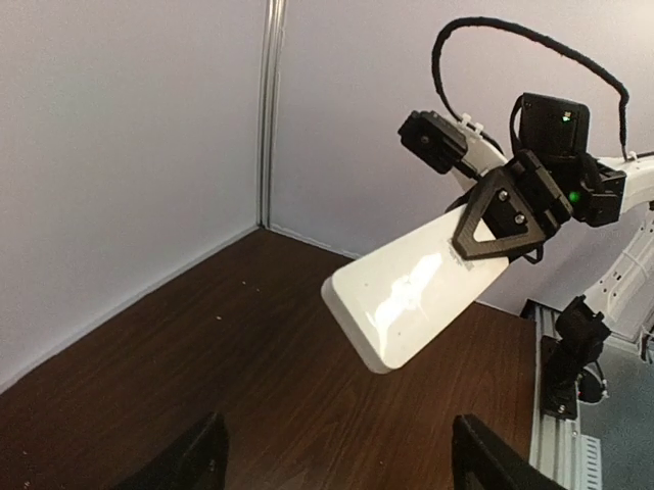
<question>Is it more than 100 centimeters from the camera to point (410, 65)? Answer yes or no.</question>
<answer>no</answer>
<question>If I'm looking through this camera, how far away is point (159, 253)?</question>
<answer>63.7 centimeters</answer>
<question>Give me the range from the camera to point (233, 245).</question>
<answer>78.5 centimeters</answer>
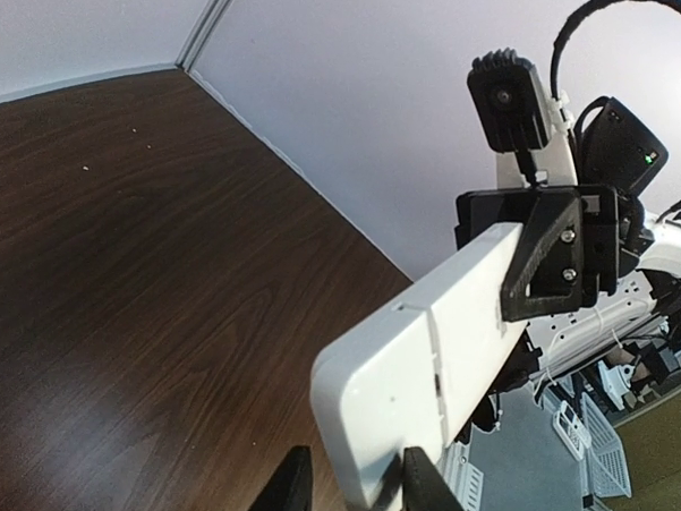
<question>Is it more than 60 centimeters from the camera to point (645, 305)? Answer yes or no.</question>
<answer>no</answer>
<question>If I'm looking through this camera, how far away is point (68, 287)?</question>
<answer>29.0 centimeters</answer>
<question>Give me the range from the camera to point (314, 311).</question>
<answer>47.9 centimeters</answer>
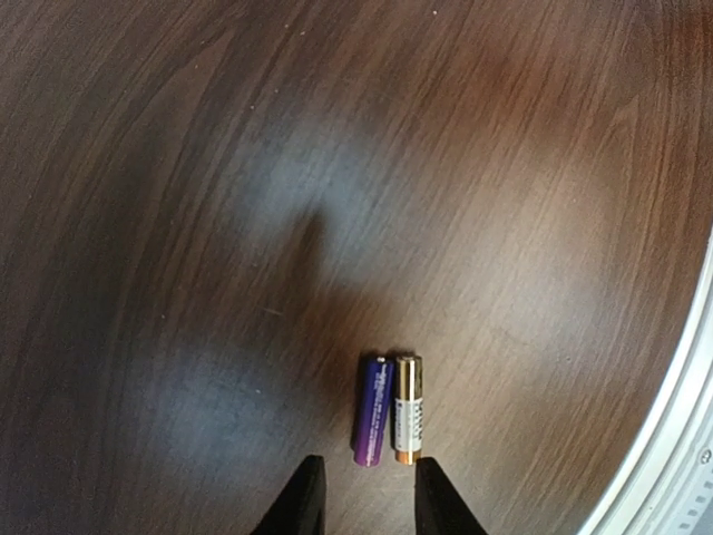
<question>Is it more than 30 centimeters from the camera to point (273, 18)? Answer yes or no.</question>
<answer>no</answer>
<question>If I'm looking through this camera, how far away is point (692, 230)?</question>
<answer>15.3 centimeters</answer>
<question>Give me the range from the camera to point (289, 32).</question>
<answer>13.4 centimeters</answer>
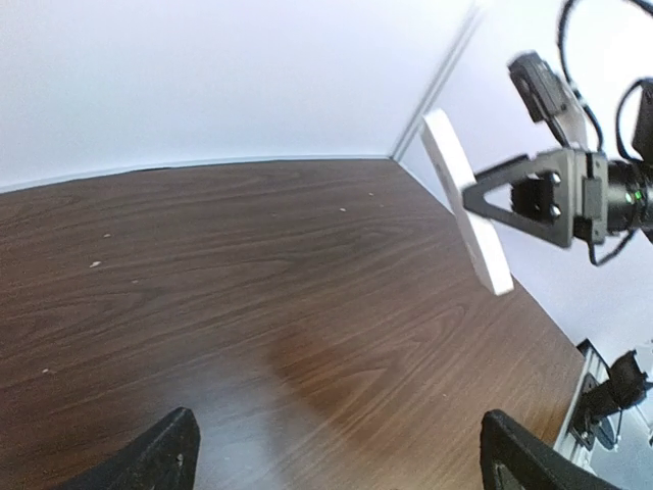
<question>Is it more than 40 centimeters from the camera to point (271, 449)? Answer yes or no.</question>
<answer>no</answer>
<question>If I'm looking through this camera, how far away is point (559, 127)?</question>
<answer>20.9 centimeters</answer>
<question>Give me the range from the camera to point (393, 346).</question>
<answer>42.9 centimeters</answer>
